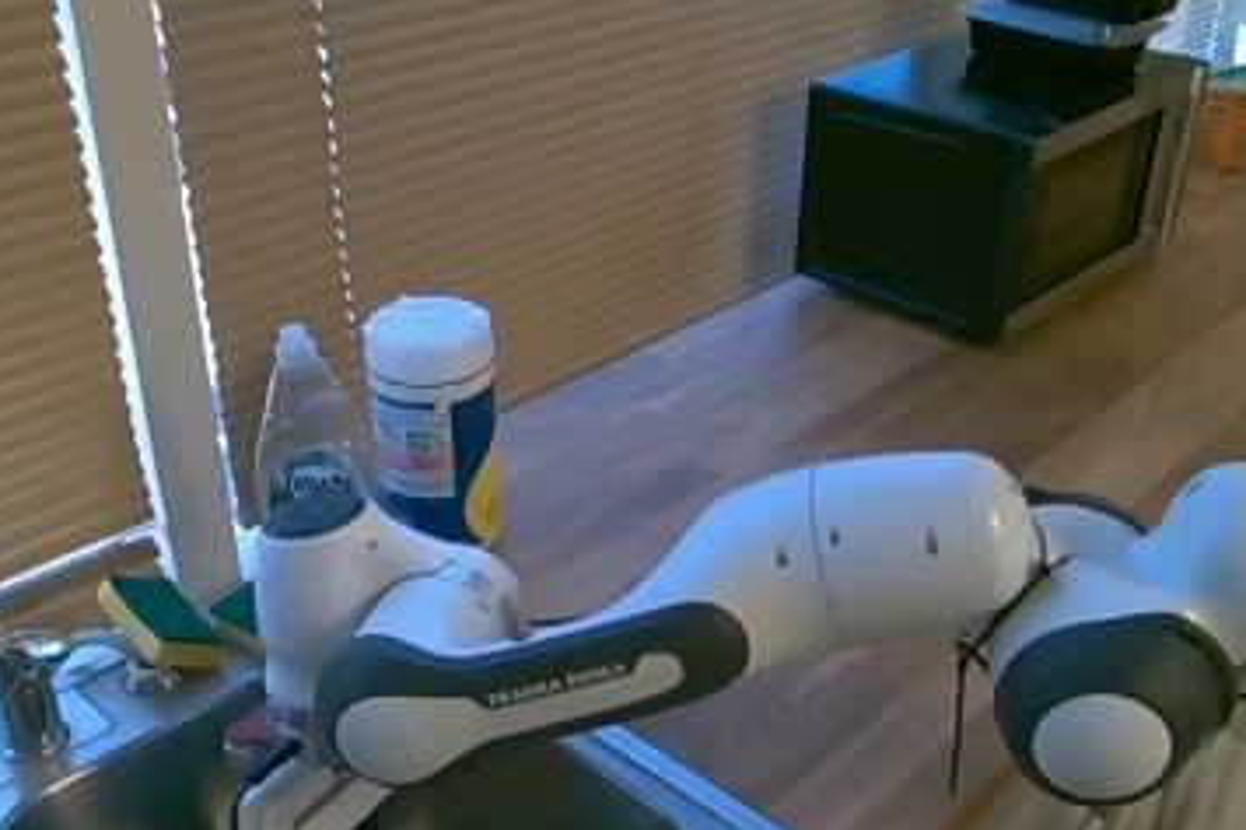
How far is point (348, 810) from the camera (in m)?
0.990
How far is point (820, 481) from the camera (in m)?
0.795
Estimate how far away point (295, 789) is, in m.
0.930
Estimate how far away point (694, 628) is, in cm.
76.8
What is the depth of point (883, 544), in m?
0.763
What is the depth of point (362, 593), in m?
0.895
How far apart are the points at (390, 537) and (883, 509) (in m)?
0.310
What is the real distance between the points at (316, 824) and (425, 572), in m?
0.209
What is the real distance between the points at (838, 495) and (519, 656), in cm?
20.0
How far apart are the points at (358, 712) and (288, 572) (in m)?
0.119
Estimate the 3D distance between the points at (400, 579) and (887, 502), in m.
0.311
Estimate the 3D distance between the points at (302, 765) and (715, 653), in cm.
32.6
